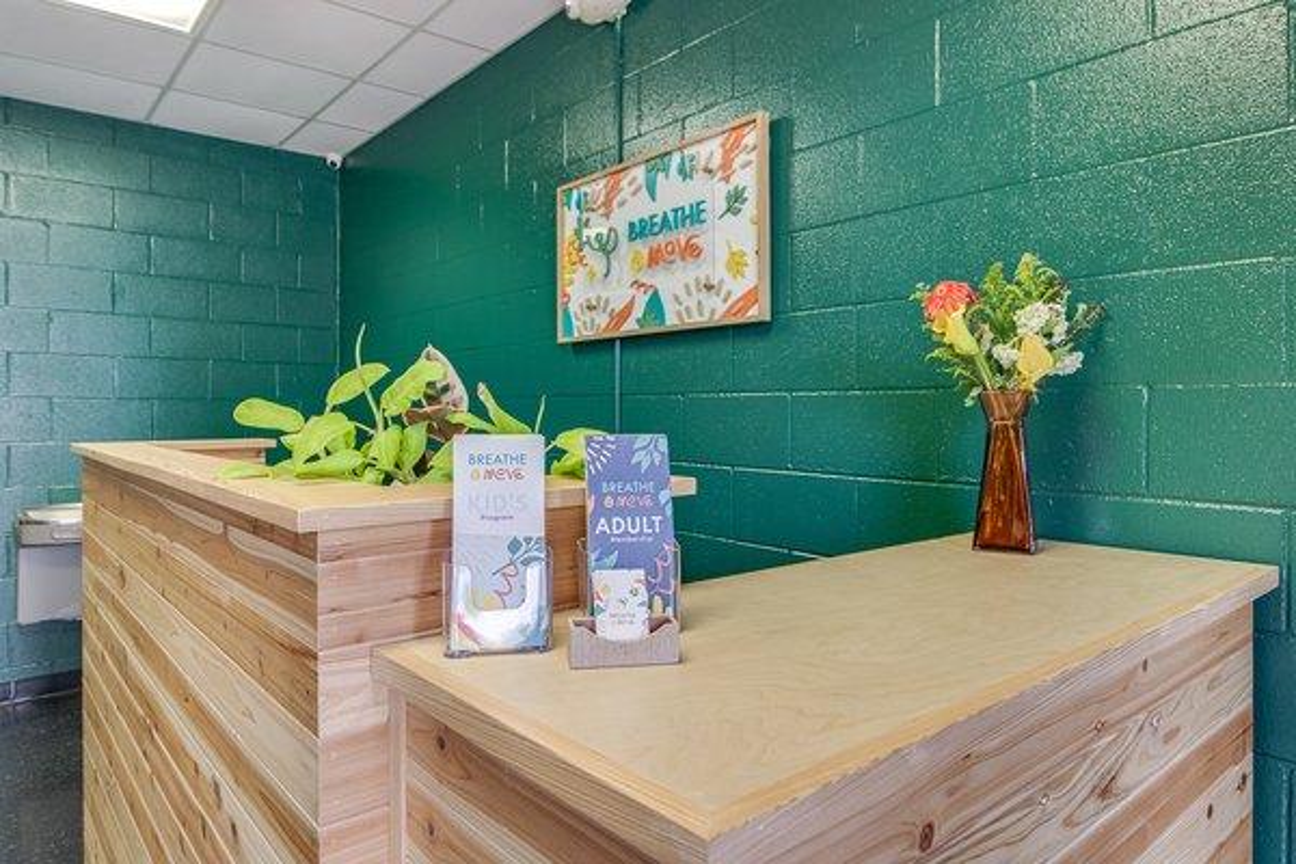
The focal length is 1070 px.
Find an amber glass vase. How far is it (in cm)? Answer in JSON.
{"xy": [1005, 476], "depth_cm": 149.1}
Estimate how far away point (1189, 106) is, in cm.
151.8
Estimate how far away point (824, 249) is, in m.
2.045
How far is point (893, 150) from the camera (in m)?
1.914
